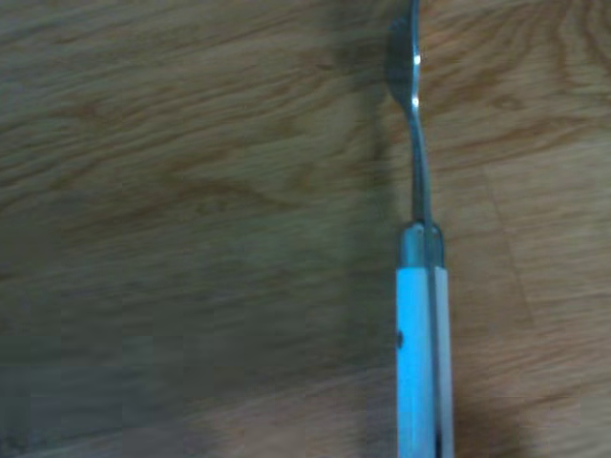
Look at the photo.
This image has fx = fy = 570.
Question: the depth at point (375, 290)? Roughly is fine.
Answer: 18 centimeters

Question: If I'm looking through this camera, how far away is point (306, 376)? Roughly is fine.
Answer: 17 centimeters

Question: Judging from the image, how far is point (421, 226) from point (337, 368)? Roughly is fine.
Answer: 5 centimeters

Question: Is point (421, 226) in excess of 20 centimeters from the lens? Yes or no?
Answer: No

